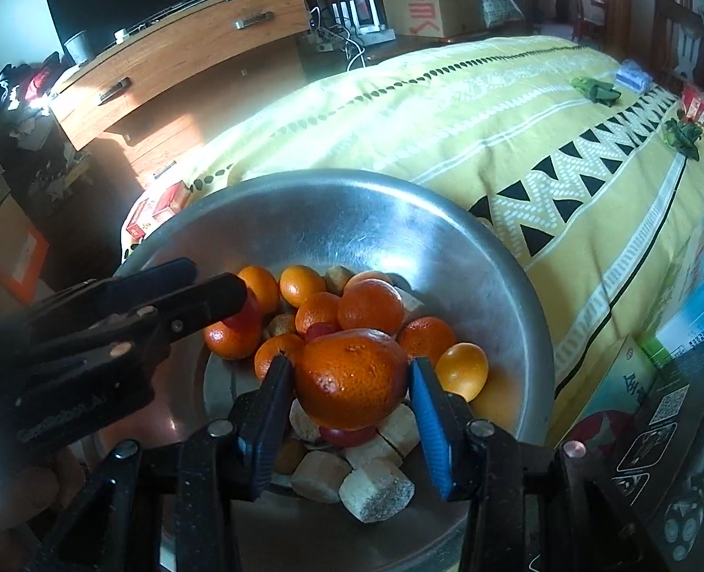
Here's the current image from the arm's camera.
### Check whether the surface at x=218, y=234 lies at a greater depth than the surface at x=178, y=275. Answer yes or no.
Yes.

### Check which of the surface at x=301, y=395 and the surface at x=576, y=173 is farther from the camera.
The surface at x=576, y=173.

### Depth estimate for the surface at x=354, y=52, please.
104.0cm.

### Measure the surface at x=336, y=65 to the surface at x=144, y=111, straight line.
74.3cm.

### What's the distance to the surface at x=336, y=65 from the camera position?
106.7cm.

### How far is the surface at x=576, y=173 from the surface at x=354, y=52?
109.7cm.

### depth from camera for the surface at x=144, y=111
77.2cm.

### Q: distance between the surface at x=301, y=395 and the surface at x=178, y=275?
10.9cm.

